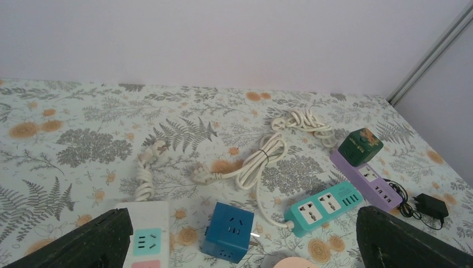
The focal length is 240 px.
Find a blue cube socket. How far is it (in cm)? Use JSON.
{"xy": [227, 231], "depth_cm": 33.0}
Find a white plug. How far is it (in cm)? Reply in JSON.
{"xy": [202, 176], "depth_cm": 42.0}
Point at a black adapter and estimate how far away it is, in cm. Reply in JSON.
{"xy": [432, 205], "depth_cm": 50.0}
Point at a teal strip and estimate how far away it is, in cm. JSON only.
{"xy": [326, 205], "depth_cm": 43.3}
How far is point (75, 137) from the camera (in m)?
0.45
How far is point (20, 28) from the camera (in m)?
0.44
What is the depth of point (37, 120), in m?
0.45
